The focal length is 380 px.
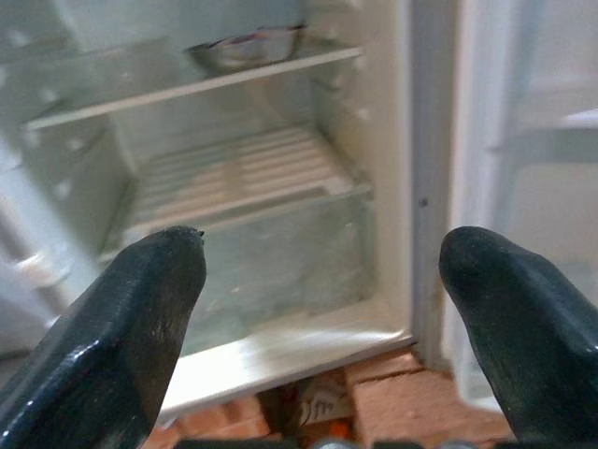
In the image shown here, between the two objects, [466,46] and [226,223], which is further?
[226,223]

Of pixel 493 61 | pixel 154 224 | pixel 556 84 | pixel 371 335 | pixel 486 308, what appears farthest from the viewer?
pixel 371 335

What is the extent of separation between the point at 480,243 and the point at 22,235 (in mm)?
417

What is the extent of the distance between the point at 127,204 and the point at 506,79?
0.500 metres

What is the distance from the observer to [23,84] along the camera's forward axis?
0.410 meters

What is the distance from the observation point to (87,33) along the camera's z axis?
1.876 feet

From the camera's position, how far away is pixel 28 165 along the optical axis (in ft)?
1.262

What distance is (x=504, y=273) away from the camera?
2.94 inches

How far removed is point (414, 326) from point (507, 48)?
1.335 feet

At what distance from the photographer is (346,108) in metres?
0.539

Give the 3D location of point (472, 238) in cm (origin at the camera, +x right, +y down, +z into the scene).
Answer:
(4.0, 0.3, 8.9)

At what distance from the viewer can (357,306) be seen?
634mm

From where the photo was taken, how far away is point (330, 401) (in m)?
0.748

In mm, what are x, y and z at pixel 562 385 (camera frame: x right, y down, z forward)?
(42, 26, 61)

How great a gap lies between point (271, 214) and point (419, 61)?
0.259 metres

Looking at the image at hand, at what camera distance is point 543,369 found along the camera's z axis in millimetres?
65

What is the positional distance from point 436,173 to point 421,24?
0.137 m

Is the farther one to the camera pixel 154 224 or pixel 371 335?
pixel 371 335

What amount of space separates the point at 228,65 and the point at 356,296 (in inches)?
16.00

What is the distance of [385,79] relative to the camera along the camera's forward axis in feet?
1.331

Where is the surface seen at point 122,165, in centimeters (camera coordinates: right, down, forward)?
(-30.5, -10.2, 64.5)

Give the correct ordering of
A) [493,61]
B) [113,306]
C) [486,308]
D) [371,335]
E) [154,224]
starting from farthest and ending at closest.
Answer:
[371,335], [154,224], [493,61], [486,308], [113,306]

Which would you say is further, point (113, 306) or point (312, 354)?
point (312, 354)
